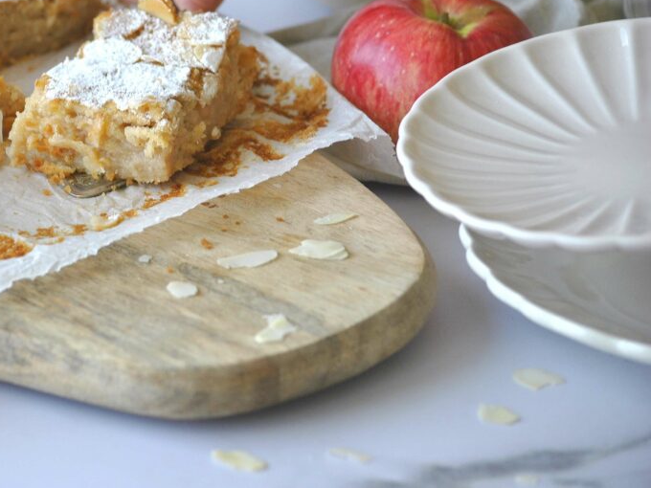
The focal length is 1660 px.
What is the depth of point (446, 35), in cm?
50.9
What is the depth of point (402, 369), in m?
0.43
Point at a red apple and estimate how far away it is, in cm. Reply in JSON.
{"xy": [415, 48], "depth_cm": 51.2}
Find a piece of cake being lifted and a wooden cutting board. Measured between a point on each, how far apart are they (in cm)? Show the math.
Piece of cake being lifted: at (137, 94), depth ~ 49.5 cm
Wooden cutting board: at (213, 326), depth ~ 42.4 cm
Gap across the image ~ 6.6 cm
Depth gap = 49.5 - 42.4 = 7.1 cm
Total distance = sqrt(gap across the image**2 + depth gap**2) = sqrt(6.6**2 + 7.1**2) = 9.7 cm
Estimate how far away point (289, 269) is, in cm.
44.7
